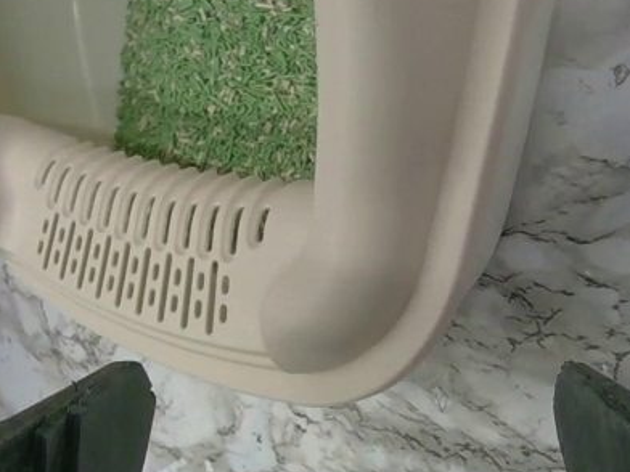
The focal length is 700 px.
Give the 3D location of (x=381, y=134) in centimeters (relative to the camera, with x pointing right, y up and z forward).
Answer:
(1.7, 2.6, 18.0)

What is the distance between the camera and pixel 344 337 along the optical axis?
0.205m

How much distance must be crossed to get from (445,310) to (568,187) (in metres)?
0.089

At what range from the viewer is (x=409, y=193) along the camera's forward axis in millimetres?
188

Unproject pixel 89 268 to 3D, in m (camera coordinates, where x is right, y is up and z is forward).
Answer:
(-0.091, -0.014, 0.291)

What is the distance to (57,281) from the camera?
30.5cm

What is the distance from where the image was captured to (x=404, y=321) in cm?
20.4

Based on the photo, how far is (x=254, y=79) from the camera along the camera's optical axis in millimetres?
337

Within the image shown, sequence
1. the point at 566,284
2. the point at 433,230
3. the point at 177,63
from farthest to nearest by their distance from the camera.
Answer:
1. the point at 177,63
2. the point at 566,284
3. the point at 433,230

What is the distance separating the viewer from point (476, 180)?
189 mm

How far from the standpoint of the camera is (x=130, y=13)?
1.305 feet

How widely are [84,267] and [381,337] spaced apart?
14.5 cm

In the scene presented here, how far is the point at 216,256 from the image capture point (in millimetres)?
245

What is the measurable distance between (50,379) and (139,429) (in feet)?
1.263

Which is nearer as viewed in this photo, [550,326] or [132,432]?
[132,432]

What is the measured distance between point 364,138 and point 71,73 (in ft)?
0.848

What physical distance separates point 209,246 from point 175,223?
0.018 meters

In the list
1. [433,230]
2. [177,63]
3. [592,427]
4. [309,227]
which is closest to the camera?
[592,427]

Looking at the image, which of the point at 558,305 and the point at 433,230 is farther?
the point at 558,305

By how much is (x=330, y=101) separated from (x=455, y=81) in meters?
0.033

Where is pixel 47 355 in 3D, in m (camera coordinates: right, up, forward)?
(-0.184, -0.083, 0.493)

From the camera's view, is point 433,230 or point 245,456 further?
point 245,456

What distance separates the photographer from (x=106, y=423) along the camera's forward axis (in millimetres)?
127
